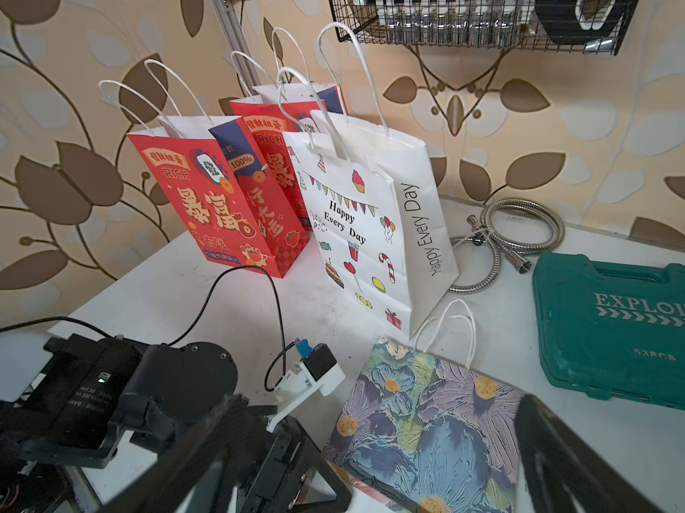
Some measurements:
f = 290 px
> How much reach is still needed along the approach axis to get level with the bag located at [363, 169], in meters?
0.213 m
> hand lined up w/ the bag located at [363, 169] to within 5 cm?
yes
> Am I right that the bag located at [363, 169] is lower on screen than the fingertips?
no
